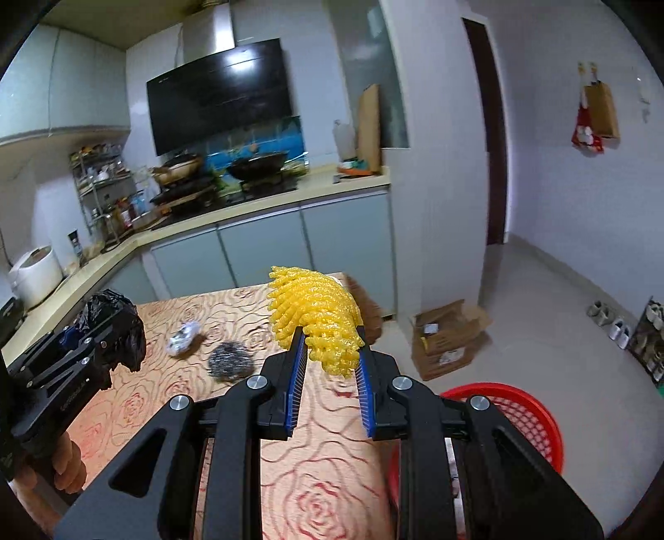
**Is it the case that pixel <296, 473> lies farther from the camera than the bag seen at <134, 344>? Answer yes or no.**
yes

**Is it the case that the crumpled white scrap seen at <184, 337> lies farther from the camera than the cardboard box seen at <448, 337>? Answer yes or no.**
no

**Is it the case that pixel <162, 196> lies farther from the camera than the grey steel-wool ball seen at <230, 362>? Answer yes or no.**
yes

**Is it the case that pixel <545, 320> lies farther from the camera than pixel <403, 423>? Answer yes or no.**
yes

